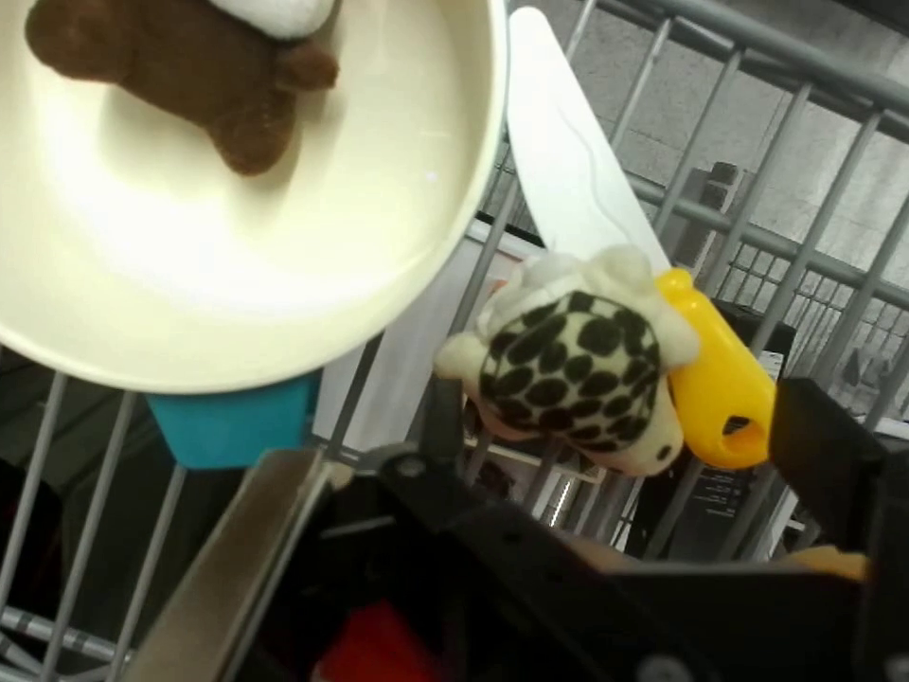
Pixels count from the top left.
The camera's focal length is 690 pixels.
Which of the brown plush or the white plush toy leaves more empty space between itself and the bottom of the image?
1. the brown plush 2. the white plush toy
1

From the camera's view, the brown plush is on which side of the white plush toy: right or left?
1. right 2. left
2

Reading the photo as a north-up map, which of the brown plush or the white plush toy would you reach first when walking in from its northern edge?
1. the brown plush 2. the white plush toy
1

To tow the brown plush toward the nearer side edge of the picture, do you pull it right?
1. yes 2. no
2

